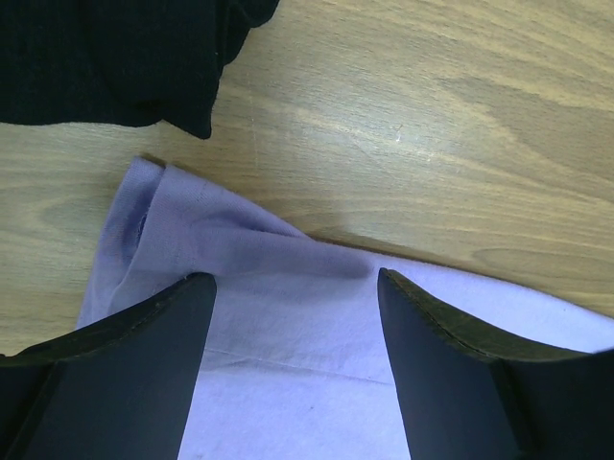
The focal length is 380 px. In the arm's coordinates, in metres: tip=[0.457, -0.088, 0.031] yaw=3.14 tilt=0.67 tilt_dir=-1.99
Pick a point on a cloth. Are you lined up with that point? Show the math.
Cloth: pixel (295, 383)
Where the gripper would land if lowered vertically: (288, 266)
Gap right in the image: about 0.003 m
Gap up in the image: about -0.065 m
Image right, in the arm's axes = (cos(yaw), sin(yaw)) = (cos(3.14), sin(3.14)) = (-1.000, 0.002)
Image up, in the arm's axes = (-sin(yaw), cos(yaw)) = (-0.002, -1.000)
Move = gap right * image right + gap up * image up = 0.003 * (-1.000, 0.002) + (-0.065) * (-0.002, -1.000) = (-0.003, 0.065) m
Goal = tip + move = (0.457, -0.088) + (-0.003, 0.065) = (0.454, -0.023) m
Length of the move = sqrt((-0.003)^2 + 0.065^2) = 0.065 m
Lined up (within 0.02 m)? 0.065 >= 0.02, so no
